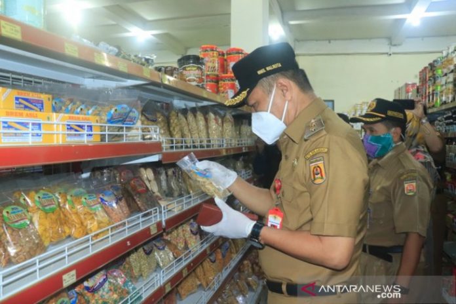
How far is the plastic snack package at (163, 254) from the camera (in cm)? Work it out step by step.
Endpoints: (154, 240), (169, 264)
Actual size ≈ 19.8 cm
Size in pixels = √((169 − 154)² + (264 − 240)²) = 28 px
Focal length ≈ 340 px
Depth = focal length × actual size ÷ size in pixels = 340 × 19.8 ÷ 28 = 240.4 cm
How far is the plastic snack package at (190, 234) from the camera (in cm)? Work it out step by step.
Endpoints: (188, 221), (195, 248)
Actual size ≈ 22.2 cm
Size in pixels = √((195 − 188)² + (248 − 221)²) = 28 px
Depth = focal length × actual size ÷ size in pixels = 340 × 22.2 ÷ 28 = 269.6 cm
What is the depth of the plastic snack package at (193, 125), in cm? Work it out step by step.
Endpoints: (189, 109), (197, 144)
Actual size ≈ 30.1 cm
Size in pixels = √((197 − 189)² + (144 − 109)²) = 36 px
Depth = focal length × actual size ÷ size in pixels = 340 × 30.1 ÷ 36 = 284.3 cm
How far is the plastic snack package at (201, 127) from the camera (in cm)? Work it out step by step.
Endpoints: (198, 108), (205, 146)
Actual size ≈ 33.0 cm
Size in pixels = √((205 − 198)² + (146 − 108)²) = 39 px
Depth = focal length × actual size ÷ size in pixels = 340 × 33.0 ÷ 39 = 287.7 cm
